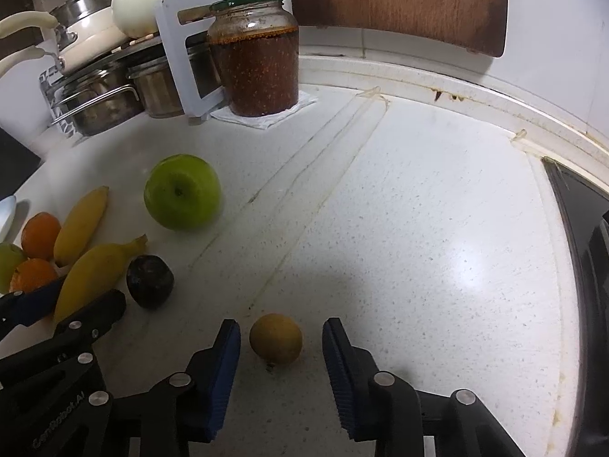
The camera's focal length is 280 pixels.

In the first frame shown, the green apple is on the left.
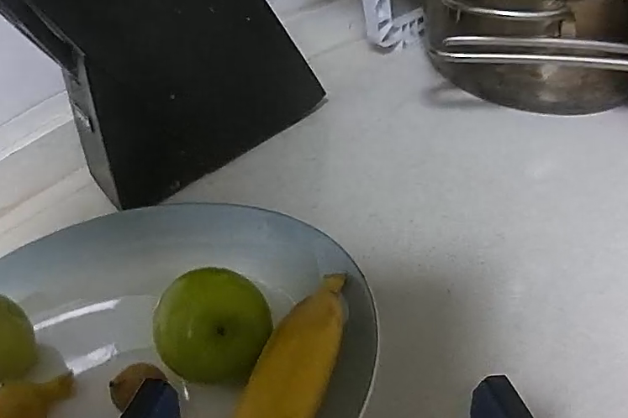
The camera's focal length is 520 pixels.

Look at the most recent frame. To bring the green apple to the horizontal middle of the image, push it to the right.
